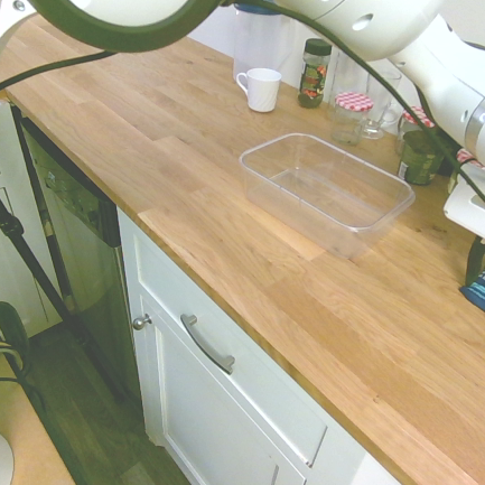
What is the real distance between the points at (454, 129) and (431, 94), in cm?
4.8
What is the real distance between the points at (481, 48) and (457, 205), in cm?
20.2
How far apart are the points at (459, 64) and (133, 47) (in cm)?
38.1
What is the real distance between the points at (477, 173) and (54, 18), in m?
0.522
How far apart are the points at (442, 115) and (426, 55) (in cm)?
7.1
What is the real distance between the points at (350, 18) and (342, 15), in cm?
0.6
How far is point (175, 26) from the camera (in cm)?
19.9
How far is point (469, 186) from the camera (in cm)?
56.2
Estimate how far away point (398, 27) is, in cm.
28.9
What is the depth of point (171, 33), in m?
0.201
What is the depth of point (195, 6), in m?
0.197
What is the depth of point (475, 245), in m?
0.594
